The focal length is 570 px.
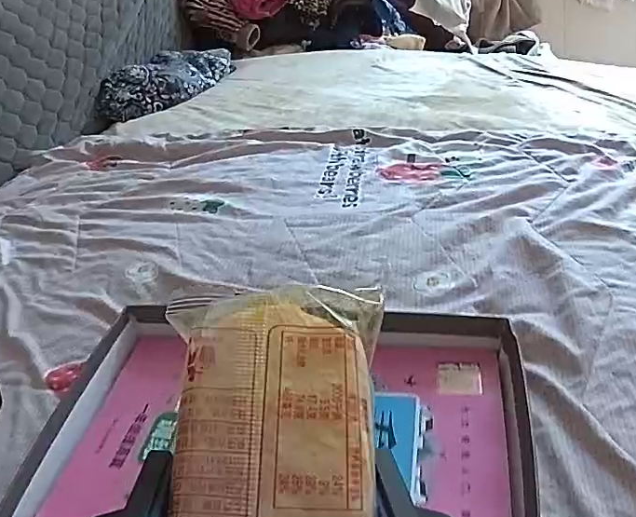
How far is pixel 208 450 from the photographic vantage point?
9.9 cm

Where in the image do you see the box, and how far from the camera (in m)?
(465, 413), 0.363 m

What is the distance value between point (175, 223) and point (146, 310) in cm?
19.3

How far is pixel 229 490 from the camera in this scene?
0.09m

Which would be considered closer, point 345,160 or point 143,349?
point 143,349

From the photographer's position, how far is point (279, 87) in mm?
1240

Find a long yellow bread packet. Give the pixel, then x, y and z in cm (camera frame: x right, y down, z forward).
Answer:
(278, 506), at (-0.6, 4.2, 9.2)

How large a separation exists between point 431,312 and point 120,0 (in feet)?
4.04

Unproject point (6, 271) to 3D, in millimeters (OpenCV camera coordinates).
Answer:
(-349, 8, 574)

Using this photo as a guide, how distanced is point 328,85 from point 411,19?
101.5cm

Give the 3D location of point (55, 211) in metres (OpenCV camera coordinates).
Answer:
(-0.337, -0.066, 0.685)

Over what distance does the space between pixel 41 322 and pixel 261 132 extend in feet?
1.58

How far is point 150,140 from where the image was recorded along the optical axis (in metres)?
0.86

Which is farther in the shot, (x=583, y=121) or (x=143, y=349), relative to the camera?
(x=583, y=121)

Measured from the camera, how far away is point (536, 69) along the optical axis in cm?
128.4

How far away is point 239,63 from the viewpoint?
1.55 metres

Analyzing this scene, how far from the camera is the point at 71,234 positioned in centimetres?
63.1

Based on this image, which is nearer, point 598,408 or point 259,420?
point 259,420

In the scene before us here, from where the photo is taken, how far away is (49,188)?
75.9cm
